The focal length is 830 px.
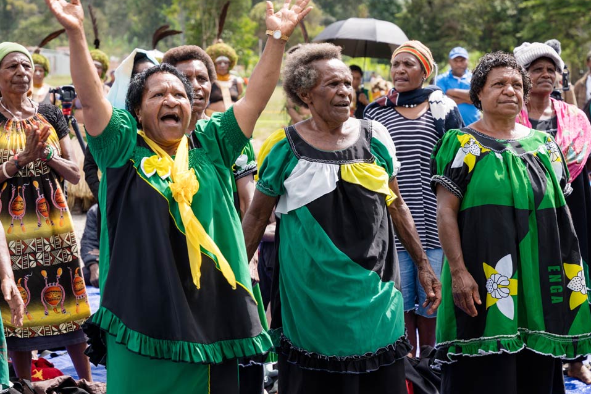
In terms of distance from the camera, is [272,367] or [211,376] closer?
[211,376]

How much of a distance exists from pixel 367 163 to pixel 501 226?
75 centimetres

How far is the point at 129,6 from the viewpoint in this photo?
66.5 meters

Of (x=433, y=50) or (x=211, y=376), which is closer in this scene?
(x=211, y=376)

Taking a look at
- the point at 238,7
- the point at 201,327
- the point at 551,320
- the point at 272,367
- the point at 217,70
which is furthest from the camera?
the point at 238,7

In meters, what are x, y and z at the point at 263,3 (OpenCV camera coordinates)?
(-1.71, -10.33, 44.16)

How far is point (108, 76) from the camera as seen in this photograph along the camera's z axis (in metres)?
13.0

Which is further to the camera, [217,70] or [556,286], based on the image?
[217,70]

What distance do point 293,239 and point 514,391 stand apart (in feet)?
4.36

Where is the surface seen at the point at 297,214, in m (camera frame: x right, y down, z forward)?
(0.01, 0.08, 3.85)

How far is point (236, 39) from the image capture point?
31.3m

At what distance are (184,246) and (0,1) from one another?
7173 cm

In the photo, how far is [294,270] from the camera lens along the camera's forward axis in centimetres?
384

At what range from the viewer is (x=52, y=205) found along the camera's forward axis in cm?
522

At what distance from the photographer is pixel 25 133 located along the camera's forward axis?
16.9 feet

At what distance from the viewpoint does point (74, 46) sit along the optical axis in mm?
3131

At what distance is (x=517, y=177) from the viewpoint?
406cm

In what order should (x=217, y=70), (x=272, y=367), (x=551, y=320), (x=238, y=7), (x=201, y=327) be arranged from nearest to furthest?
(x=201, y=327), (x=551, y=320), (x=272, y=367), (x=217, y=70), (x=238, y=7)

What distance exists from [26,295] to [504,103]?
3.07 m

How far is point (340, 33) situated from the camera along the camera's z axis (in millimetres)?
9772

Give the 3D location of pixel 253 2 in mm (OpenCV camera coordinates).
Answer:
(-3119, -14421, 61479)

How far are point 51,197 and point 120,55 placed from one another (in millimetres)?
59653

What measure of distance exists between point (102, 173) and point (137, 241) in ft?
1.21
